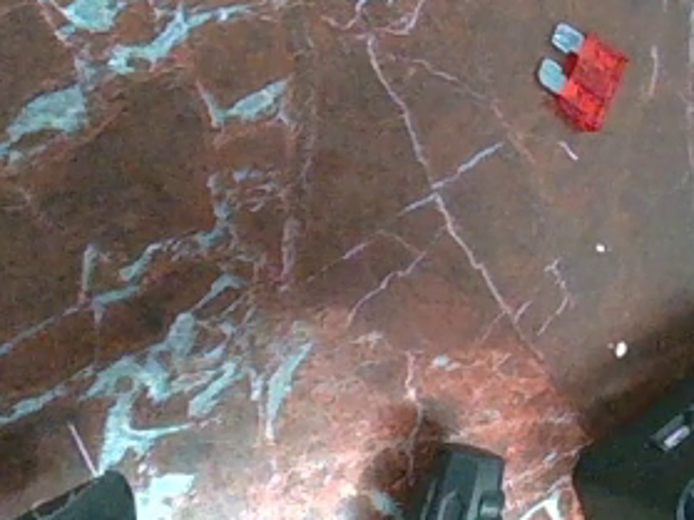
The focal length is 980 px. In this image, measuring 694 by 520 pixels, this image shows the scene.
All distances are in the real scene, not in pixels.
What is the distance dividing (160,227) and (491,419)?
0.082 meters

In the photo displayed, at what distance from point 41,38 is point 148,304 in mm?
45

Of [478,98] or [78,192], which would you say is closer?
[78,192]

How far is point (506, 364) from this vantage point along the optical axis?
0.678 ft

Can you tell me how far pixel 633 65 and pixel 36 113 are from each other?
0.131m

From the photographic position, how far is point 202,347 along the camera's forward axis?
174 mm

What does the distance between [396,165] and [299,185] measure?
0.070 ft

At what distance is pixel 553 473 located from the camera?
215 millimetres

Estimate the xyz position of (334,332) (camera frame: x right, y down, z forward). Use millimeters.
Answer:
(-2, 14, 186)

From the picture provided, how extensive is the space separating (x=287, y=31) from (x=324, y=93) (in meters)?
0.013

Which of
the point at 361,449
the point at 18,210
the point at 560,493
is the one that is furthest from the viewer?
the point at 560,493

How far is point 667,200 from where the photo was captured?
229mm

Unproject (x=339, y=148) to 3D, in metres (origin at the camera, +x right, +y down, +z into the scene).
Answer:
(-0.001, -0.020, 0.186)

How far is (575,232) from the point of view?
215mm

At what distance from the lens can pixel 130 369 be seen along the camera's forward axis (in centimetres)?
16.7

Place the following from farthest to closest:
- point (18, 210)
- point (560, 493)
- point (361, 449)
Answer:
point (560, 493) > point (361, 449) > point (18, 210)

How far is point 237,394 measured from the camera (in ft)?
0.580

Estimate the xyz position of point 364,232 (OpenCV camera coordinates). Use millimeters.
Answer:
(4, -5, 189)

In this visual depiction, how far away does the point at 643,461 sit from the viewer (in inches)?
8.08

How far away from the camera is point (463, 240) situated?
0.658 feet

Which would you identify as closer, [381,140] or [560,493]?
[381,140]

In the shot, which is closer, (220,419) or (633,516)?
(220,419)

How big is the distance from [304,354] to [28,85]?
0.065 metres
